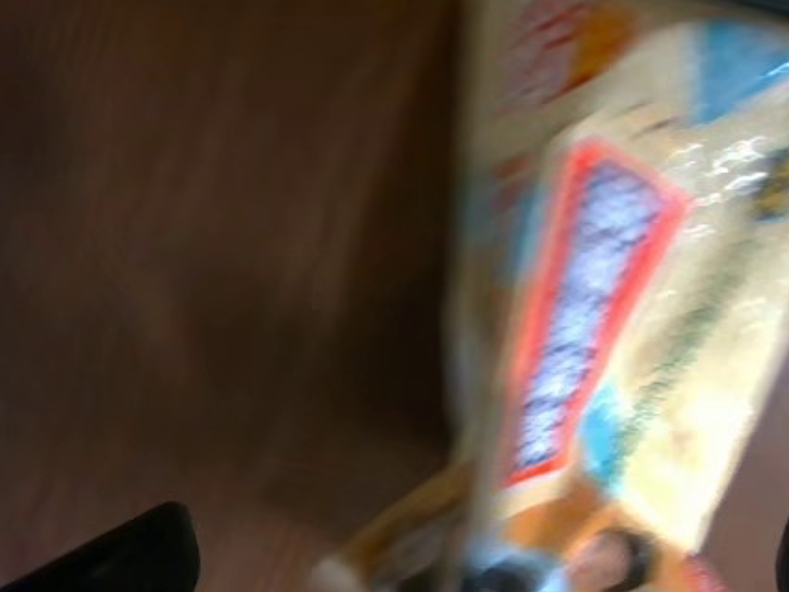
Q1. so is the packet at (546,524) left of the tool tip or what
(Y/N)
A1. N

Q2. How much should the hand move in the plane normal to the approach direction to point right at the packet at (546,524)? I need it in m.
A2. 0.016 m right, 0.045 m down

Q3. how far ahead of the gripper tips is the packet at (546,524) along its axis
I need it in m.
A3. 0.051 m

